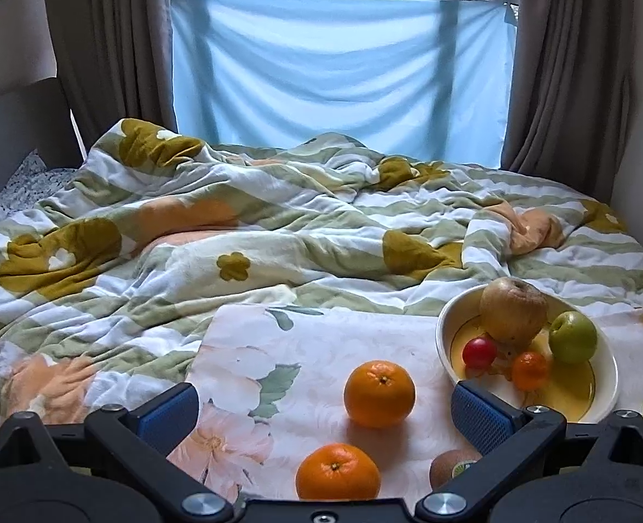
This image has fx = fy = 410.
Give me the direct distance from point (x=564, y=302) to point (x=136, y=68). Give it in cm. Leave out the unit.
Answer: 148
Please tell me the depth of point (x=366, y=106) as seen from the camera. Give it in cm. Leave out the unit.
Answer: 148
Which of these is closer to the viewer: point (x=412, y=369) or point (x=136, y=68)?
Answer: point (x=412, y=369)
